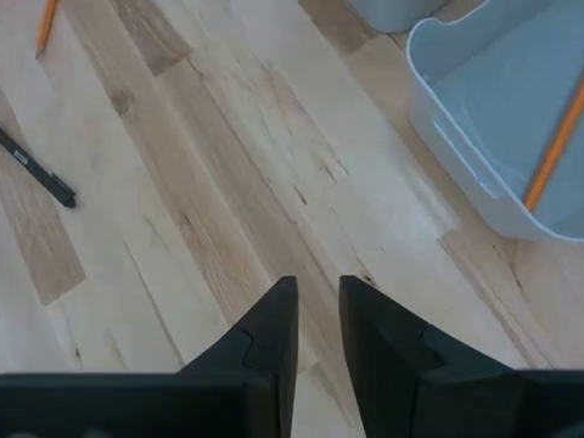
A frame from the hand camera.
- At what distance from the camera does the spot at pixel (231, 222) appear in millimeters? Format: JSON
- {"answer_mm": 298}
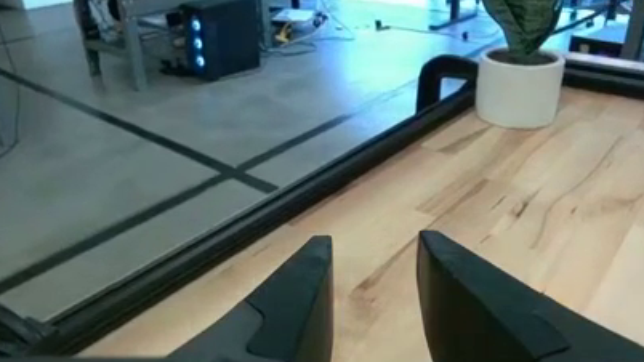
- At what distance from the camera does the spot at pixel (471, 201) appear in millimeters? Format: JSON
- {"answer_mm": 465}
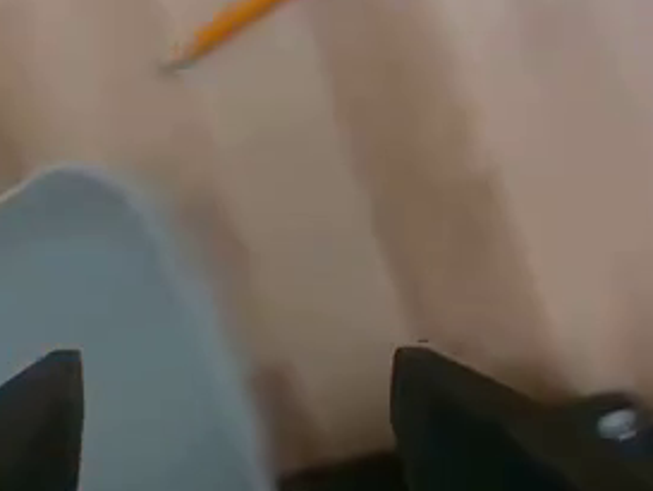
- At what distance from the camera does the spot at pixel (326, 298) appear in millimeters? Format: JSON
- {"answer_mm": 281}
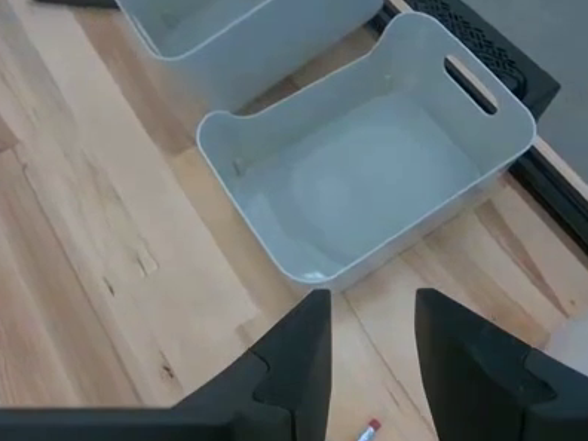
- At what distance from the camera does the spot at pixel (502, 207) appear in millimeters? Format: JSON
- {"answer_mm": 371}
